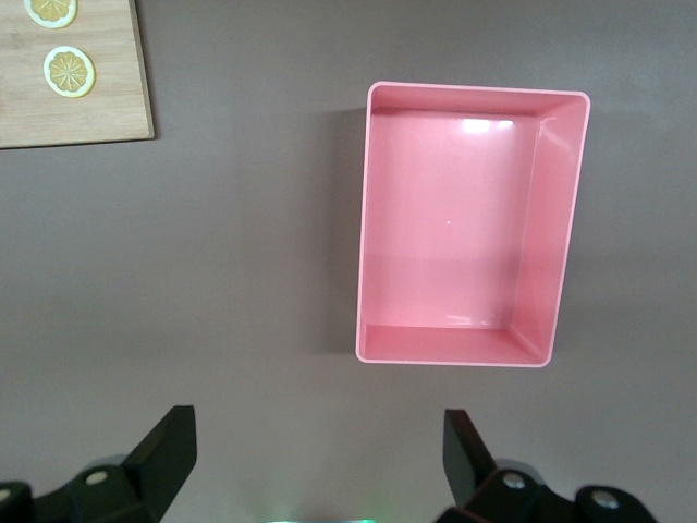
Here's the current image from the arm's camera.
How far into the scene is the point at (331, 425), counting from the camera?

641 millimetres

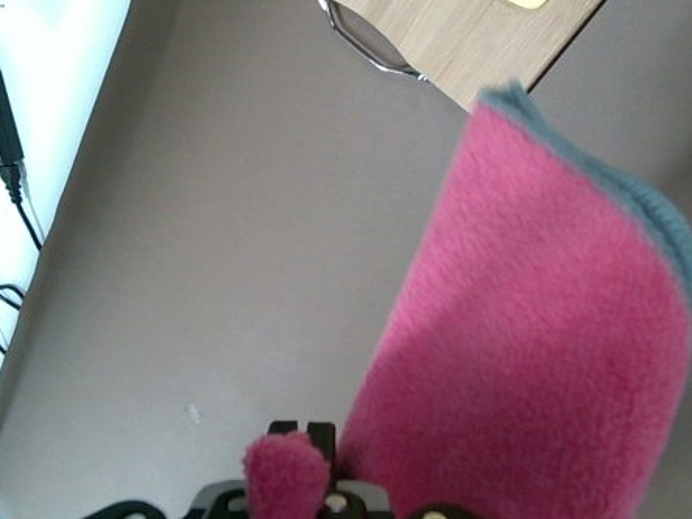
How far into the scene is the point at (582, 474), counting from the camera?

150 millimetres

